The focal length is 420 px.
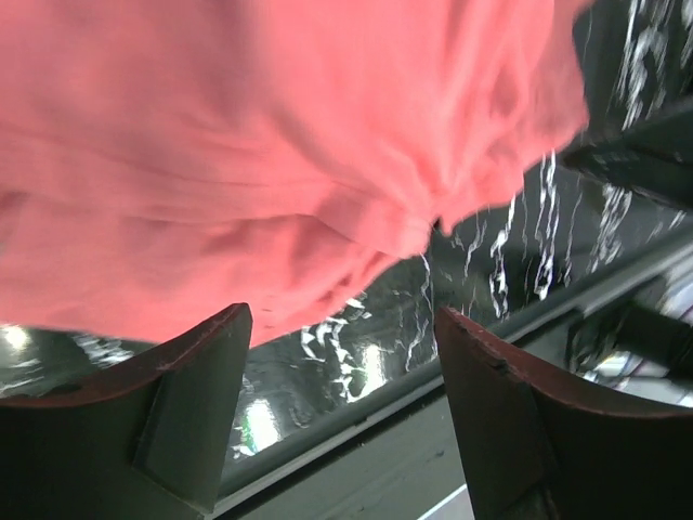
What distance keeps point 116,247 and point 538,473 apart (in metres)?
0.180

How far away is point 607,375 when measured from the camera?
0.520 meters

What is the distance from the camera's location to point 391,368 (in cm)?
31.8

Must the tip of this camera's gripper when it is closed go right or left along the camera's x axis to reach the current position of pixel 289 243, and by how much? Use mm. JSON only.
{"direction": "left", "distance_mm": 27}

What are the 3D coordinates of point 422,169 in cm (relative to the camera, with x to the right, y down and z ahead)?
(3.7, -4.7, 21.1)

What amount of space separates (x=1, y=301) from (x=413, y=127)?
193 mm

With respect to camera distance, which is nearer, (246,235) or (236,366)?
(236,366)

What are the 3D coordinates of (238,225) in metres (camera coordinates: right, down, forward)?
(-0.050, -0.017, 0.192)

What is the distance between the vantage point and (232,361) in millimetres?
126

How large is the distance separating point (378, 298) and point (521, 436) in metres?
0.214

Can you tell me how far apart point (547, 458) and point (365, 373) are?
0.242 meters

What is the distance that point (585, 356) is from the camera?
18.11 inches

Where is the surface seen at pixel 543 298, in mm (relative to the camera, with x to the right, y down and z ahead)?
(187, 33, 402)

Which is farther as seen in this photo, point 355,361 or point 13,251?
point 355,361

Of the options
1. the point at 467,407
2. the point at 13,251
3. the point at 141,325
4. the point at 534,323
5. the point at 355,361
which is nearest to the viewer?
the point at 467,407

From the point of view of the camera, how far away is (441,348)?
0.475 feet

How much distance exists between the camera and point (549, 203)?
14.41 inches

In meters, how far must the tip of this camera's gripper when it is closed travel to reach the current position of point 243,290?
0.078

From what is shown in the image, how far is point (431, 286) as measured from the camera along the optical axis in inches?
12.44

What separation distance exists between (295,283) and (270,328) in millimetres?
39

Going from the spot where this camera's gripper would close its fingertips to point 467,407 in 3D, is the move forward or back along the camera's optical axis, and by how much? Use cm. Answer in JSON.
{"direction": "back", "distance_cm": 3.6}

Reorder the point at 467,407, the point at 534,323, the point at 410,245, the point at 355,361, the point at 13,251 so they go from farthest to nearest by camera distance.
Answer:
1. the point at 534,323
2. the point at 355,361
3. the point at 410,245
4. the point at 13,251
5. the point at 467,407

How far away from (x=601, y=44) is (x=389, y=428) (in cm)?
35.8

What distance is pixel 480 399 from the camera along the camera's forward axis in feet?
0.337

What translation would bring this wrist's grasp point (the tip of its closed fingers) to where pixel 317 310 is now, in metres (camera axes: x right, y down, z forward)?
(-0.016, 0.009, 0.107)

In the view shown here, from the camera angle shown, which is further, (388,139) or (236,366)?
(388,139)

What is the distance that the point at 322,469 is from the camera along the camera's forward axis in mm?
309
